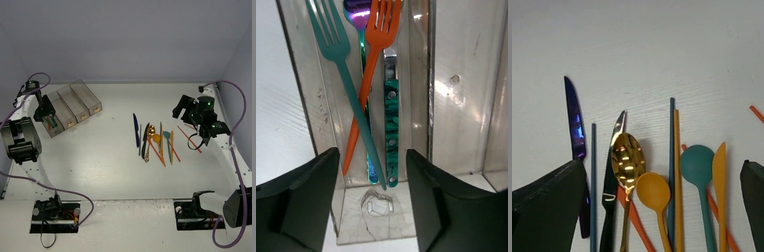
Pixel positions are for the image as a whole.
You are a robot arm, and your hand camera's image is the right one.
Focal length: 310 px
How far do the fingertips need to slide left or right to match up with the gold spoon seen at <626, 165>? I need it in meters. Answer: left by 0.039 m
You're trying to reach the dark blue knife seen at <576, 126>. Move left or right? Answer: left
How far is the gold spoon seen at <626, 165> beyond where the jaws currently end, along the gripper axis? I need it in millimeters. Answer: 112 mm
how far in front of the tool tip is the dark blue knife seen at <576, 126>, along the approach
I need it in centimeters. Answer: 18.2 cm
